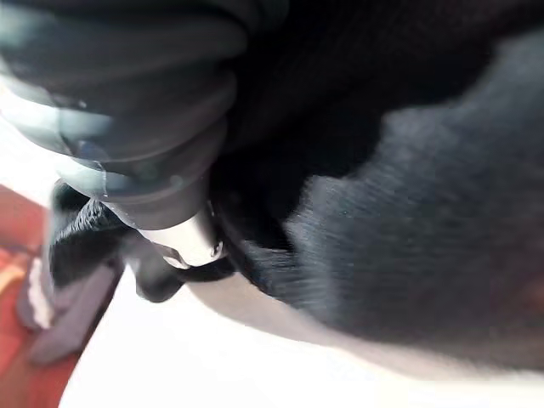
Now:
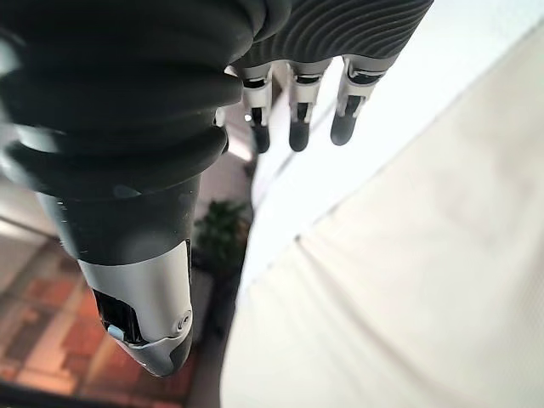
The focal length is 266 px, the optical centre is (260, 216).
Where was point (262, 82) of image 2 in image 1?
moved
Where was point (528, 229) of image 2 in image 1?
out of view
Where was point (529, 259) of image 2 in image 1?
out of view
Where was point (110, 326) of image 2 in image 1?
on the gripper
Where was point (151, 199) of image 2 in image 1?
on the gripper
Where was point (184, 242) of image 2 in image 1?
on the gripper
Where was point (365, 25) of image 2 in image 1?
moved
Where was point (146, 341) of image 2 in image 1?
on the gripper
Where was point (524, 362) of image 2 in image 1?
out of view
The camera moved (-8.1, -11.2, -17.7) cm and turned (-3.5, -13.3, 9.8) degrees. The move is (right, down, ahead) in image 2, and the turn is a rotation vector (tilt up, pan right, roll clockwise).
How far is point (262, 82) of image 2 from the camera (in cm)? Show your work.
Same point in image 1: it moved, so can't triangulate
Depth by eye ≈ 13.3 cm
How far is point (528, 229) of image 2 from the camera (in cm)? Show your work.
Same point in image 1: out of view, so can't triangulate
Depth by eye ≈ 26.1 cm
